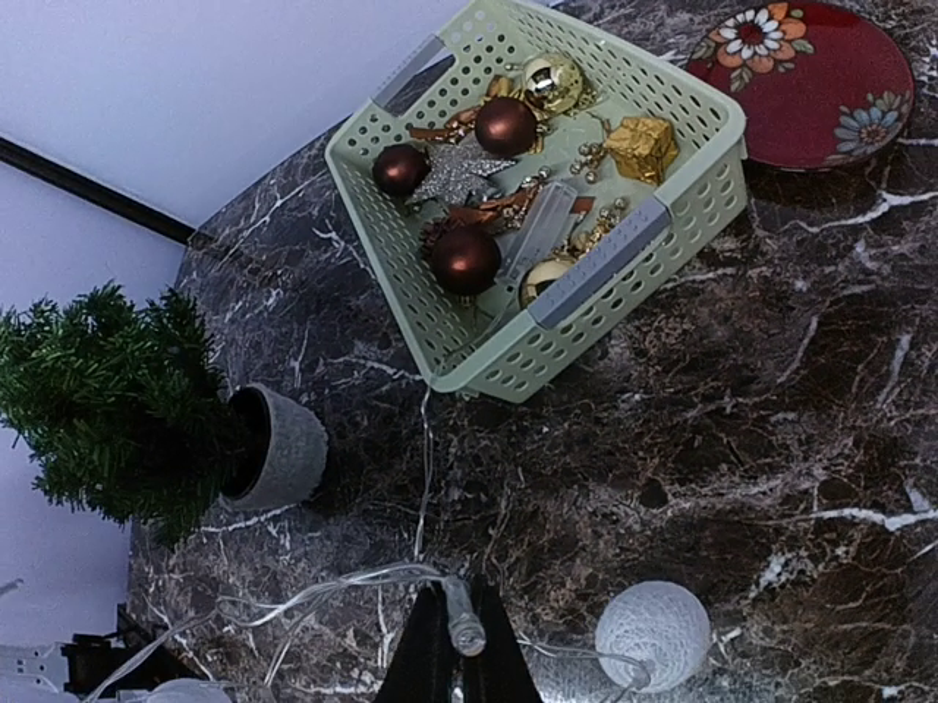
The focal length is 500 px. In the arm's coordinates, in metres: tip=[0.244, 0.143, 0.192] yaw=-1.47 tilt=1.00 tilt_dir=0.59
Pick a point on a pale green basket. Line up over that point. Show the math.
Pale green basket: pixel (516, 344)
Going straight down, the gripper lands at: (666, 561)
Offset right in the picture ~ -0.042 m
Offset up in the picture ~ 0.106 m
Picture right, in the arm's axes = (cos(yaw), sin(yaw)) = (cos(-1.47), sin(-1.47)) = (0.101, -0.995)
Picture up, in the arm's axes = (-sin(yaw), cos(yaw)) = (0.995, 0.101)
Move = offset right * picture right + offset up * picture up = -0.042 * (0.101, -0.995) + 0.106 * (0.995, 0.101) = (0.101, 0.052) m
Goal = tip + move = (0.244, 0.143) + (0.101, 0.052) = (0.345, 0.195) m
Length of the move = sqrt(0.101**2 + 0.052**2) = 0.114 m
Already lined up (within 0.02 m)? 0.114 >= 0.02, so no
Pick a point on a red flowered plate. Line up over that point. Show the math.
Red flowered plate: pixel (822, 84)
Going straight down, the gripper lands at: (666, 561)
Offset right in the picture ~ 0.166 m
Offset up in the picture ~ 0.260 m
Picture right, in the arm's axes = (cos(yaw), sin(yaw)) = (cos(-1.47), sin(-1.47)) = (0.101, -0.995)
Picture up, in the arm's axes = (-sin(yaw), cos(yaw)) = (0.995, 0.101)
Move = offset right * picture right + offset up * picture up = 0.166 * (0.101, -0.995) + 0.260 * (0.995, 0.101) = (0.275, -0.139) m
Goal = tip + move = (0.244, 0.143) + (0.275, -0.139) = (0.519, 0.004) m
Length of the move = sqrt(0.275**2 + (-0.139)**2) = 0.308 m
Already lined up (within 0.02 m)? 0.308 >= 0.02, so no
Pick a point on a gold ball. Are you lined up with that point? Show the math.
Gold ball: pixel (551, 73)
Going straight down, the gripper lands at: (666, 561)
Offset right in the picture ~ -0.013 m
Offset up in the picture ~ 0.329 m
Picture right, in the arm's axes = (cos(yaw), sin(yaw)) = (cos(-1.47), sin(-1.47)) = (0.101, -0.995)
Picture up, in the arm's axes = (-sin(yaw), cos(yaw)) = (0.995, 0.101)
Move = offset right * picture right + offset up * picture up = -0.013 * (0.101, -0.995) + 0.329 * (0.995, 0.101) = (0.326, 0.046) m
Goal = tip + move = (0.244, 0.143) + (0.326, 0.046) = (0.570, 0.189) m
Length of the move = sqrt(0.326**2 + 0.046**2) = 0.329 m
Lined up (within 0.02 m)? 0.329 >= 0.02, so no
